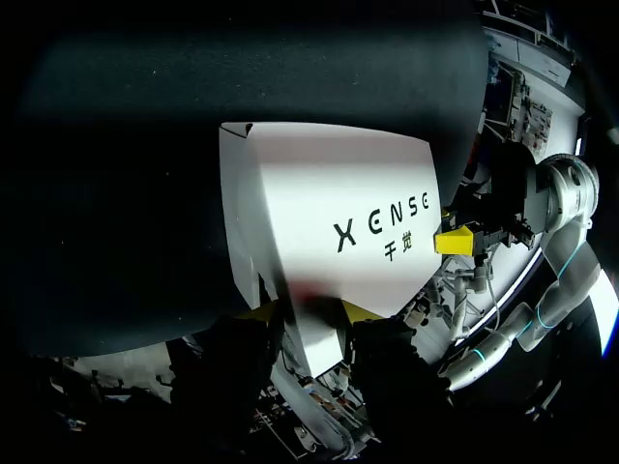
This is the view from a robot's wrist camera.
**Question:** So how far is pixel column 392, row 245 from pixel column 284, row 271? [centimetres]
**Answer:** Approximately 8.9 centimetres.

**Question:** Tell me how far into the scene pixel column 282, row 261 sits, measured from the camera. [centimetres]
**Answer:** Looks like 8.3 centimetres.

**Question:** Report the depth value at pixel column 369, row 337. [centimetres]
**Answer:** 6.7 centimetres or so.

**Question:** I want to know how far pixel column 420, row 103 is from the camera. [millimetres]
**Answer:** Maybe 203 millimetres.

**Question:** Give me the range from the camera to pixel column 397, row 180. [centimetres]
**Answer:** Pixel column 397, row 180 sits about 13.9 centimetres away.

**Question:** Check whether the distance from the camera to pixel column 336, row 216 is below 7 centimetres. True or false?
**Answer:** false

